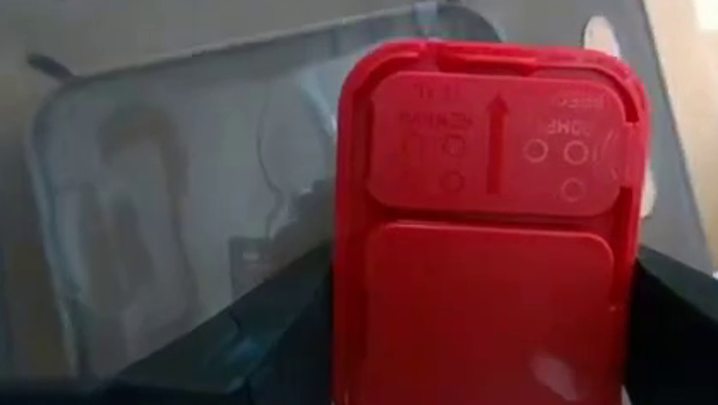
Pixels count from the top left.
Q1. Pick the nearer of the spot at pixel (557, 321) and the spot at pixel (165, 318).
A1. the spot at pixel (557, 321)

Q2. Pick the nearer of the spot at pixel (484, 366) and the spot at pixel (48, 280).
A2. the spot at pixel (484, 366)

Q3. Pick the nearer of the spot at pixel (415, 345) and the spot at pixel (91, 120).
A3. the spot at pixel (415, 345)

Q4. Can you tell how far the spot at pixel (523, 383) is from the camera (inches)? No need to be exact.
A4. Its depth is about 3 inches.

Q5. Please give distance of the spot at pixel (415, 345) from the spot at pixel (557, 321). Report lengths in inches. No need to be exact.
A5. Straight line: 1 inch.

